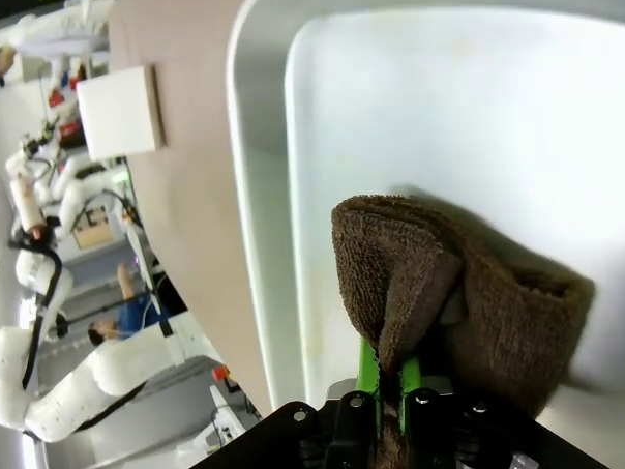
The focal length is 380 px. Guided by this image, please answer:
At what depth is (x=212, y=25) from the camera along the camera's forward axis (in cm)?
22.6

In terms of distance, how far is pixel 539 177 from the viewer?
3.53 inches

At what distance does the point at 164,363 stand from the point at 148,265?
158.0 cm

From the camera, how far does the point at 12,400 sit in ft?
2.074

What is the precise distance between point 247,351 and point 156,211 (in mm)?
365

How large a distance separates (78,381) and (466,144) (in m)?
0.912

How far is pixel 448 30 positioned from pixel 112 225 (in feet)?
10.189

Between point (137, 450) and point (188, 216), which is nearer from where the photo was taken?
point (188, 216)

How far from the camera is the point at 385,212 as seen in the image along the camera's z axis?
12.0 cm

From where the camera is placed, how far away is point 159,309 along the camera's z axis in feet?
7.650

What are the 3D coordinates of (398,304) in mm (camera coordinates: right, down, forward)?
(27, 22, 115)

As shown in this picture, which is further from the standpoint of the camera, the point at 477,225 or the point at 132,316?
the point at 132,316

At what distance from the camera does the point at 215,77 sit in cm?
24.7

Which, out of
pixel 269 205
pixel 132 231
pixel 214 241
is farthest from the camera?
pixel 132 231

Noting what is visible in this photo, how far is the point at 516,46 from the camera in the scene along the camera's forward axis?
81mm

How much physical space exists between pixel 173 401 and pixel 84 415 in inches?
131.80

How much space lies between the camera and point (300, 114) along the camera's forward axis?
176mm

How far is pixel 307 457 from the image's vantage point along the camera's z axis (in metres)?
0.090

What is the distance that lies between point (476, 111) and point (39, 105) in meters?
5.936

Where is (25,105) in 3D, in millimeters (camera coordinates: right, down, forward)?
(-4068, -1884, 4030)

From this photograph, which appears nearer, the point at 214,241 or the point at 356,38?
the point at 356,38

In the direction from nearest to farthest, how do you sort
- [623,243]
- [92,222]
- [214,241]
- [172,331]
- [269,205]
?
[623,243]
[269,205]
[214,241]
[172,331]
[92,222]

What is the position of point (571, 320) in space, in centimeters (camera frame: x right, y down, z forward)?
(7.0, 2.3, 8.4)
